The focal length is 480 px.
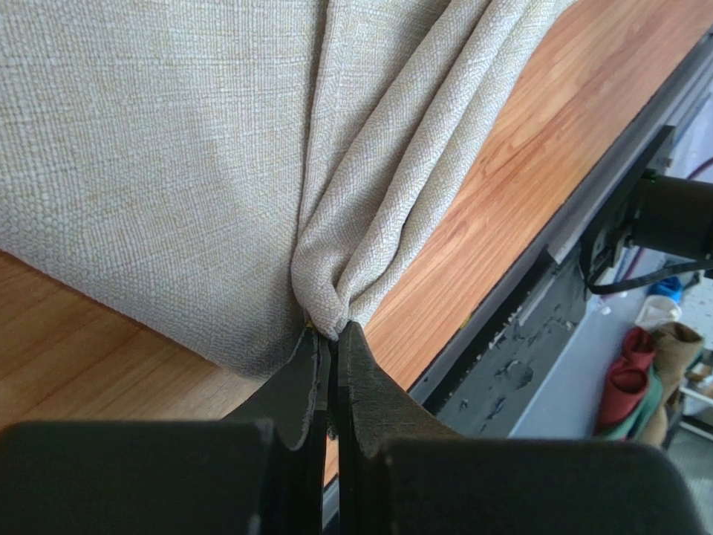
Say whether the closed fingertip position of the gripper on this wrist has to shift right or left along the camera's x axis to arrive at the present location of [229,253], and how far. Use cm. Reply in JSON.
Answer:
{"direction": "left", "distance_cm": 2.4}

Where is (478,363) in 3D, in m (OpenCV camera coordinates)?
(0.070, 0.055, 0.279)

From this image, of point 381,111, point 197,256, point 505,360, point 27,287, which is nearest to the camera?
point 27,287

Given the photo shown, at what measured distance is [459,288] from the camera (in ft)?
0.77

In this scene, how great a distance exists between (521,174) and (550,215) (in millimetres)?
66

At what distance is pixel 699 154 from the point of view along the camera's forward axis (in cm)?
65.9

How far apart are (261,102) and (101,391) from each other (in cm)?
7.5

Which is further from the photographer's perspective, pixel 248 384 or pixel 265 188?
pixel 248 384

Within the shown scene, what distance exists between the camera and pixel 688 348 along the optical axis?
664 mm

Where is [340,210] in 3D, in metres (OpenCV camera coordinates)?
(-0.005, -0.016, 0.133)

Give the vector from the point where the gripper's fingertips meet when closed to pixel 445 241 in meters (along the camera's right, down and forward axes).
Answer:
(0.045, -0.032, 0.058)

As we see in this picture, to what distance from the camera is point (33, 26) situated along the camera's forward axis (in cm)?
7.3

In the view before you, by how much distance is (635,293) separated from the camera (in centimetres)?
62.1

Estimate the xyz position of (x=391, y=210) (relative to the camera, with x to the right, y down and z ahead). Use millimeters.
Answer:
(10, -16, 136)

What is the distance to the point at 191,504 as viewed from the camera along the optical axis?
0.098ft

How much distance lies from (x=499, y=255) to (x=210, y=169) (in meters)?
0.19

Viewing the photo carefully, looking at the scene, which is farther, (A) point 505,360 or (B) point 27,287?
(A) point 505,360

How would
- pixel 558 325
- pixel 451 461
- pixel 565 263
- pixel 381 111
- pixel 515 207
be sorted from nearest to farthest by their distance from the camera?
pixel 451 461 → pixel 381 111 → pixel 515 207 → pixel 565 263 → pixel 558 325

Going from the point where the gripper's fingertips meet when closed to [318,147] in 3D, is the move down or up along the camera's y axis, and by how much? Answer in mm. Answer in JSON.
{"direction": "up", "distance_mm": 52}

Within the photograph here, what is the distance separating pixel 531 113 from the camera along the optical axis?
23.5 cm

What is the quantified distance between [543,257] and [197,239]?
0.902 feet

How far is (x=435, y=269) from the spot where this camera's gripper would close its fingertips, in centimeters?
7.5

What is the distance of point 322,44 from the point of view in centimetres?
11.8

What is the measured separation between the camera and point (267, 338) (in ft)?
0.44

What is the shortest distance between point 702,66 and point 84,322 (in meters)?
0.64

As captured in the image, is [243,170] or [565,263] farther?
[565,263]

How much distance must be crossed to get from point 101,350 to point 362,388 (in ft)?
0.19
